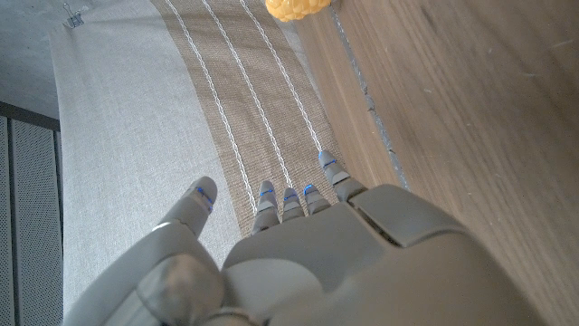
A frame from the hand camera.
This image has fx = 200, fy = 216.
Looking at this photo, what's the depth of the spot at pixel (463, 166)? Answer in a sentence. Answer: The spot at pixel (463, 166) appears at a camera distance of 15.2 centimeters.
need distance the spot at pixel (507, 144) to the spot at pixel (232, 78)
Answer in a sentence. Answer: The spot at pixel (507, 144) and the spot at pixel (232, 78) sit about 60.9 centimeters from each other.
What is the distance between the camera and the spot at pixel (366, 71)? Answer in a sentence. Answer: The spot at pixel (366, 71) appears at a camera distance of 25.5 centimeters.
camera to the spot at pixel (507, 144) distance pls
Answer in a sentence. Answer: The spot at pixel (507, 144) has a depth from the camera of 11.7 centimeters.
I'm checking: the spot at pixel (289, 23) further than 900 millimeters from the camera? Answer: no
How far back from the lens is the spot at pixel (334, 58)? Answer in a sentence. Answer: The depth of the spot at pixel (334, 58) is 35.5 centimeters.
